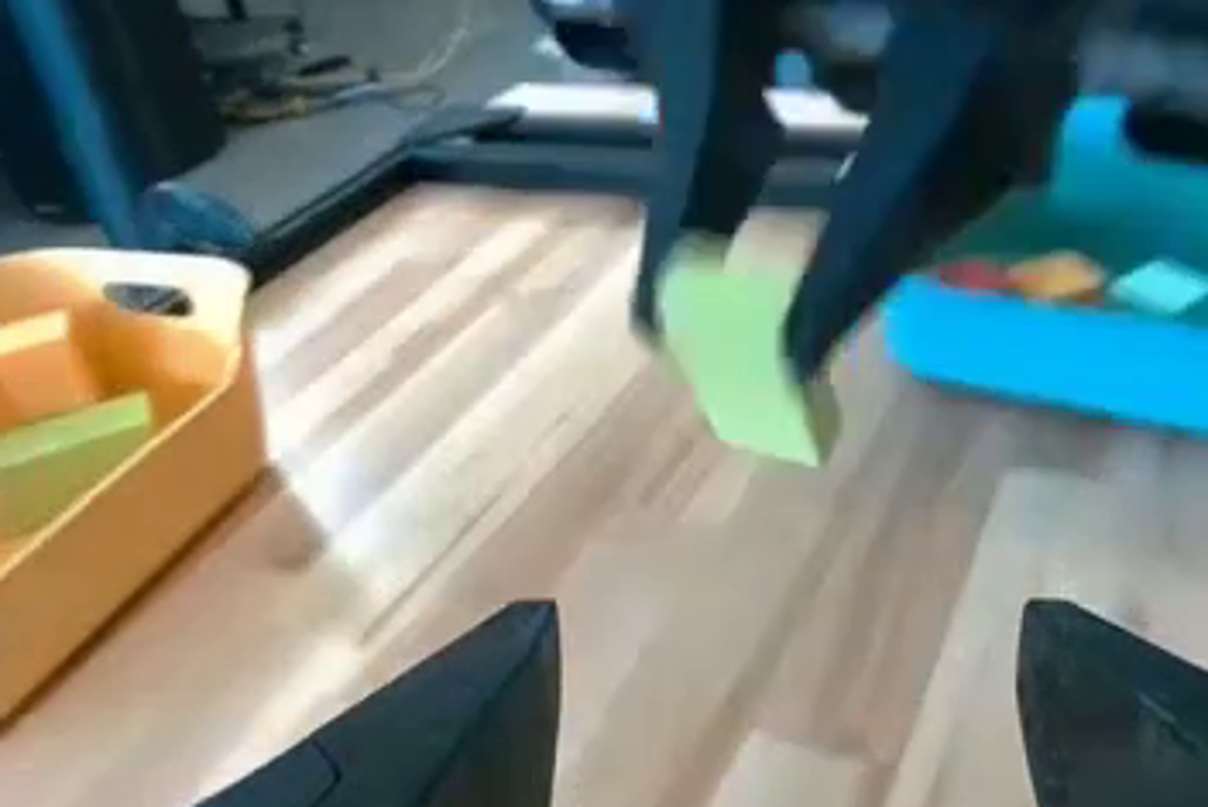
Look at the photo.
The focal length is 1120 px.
Operator: Measured side to side, is the orange block located at x=32, y=351 larger than 0.01 m? Write 1 for yes and 0 for no.
Robot: 1
Operator: Which has the lower depth value, the orange block located at x=32, y=351 or the green block located at x=718, y=300?
Robot: green block
Operator: How far is it from the green block located at x=718, y=300 over to the orange block located at x=32, y=351 (m)?
Robot: 0.332
